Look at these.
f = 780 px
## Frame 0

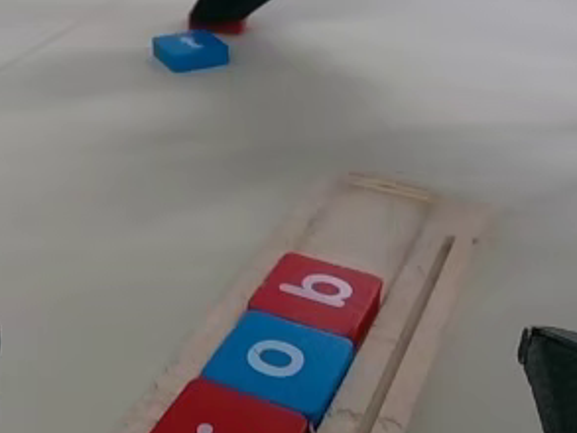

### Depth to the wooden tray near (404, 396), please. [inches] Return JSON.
{"estimate_in": 8.1}

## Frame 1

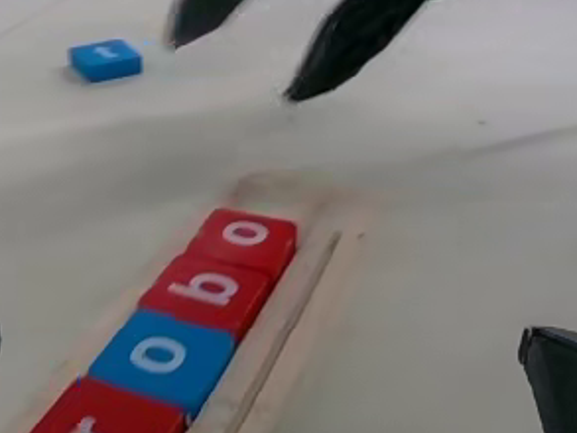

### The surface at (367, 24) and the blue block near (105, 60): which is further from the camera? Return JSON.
{"estimate": "blue block near (105, 60)"}

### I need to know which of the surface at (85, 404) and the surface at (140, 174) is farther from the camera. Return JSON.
{"estimate": "surface at (140, 174)"}

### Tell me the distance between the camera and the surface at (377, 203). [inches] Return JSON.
{"estimate_in": 12.3}

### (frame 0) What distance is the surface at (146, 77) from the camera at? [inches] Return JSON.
{"estimate_in": 16.0}

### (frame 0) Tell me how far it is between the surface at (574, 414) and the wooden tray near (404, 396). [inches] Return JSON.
{"estimate_in": 4.6}

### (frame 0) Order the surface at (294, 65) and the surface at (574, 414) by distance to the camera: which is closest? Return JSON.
{"estimate": "surface at (574, 414)"}

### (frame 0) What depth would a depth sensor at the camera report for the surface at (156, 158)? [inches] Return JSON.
{"estimate_in": 12.9}

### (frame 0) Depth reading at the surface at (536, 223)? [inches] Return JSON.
{"estimate_in": 11.7}

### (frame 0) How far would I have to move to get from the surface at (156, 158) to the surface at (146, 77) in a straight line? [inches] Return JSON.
{"estimate_in": 3.7}

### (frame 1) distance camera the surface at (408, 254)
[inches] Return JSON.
{"estimate_in": 11.2}

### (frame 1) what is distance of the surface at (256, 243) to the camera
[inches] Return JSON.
{"estimate_in": 10.2}

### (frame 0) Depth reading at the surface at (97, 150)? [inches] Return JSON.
{"estimate_in": 13.1}

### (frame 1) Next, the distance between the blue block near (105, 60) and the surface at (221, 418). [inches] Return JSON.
{"estimate_in": 10.7}

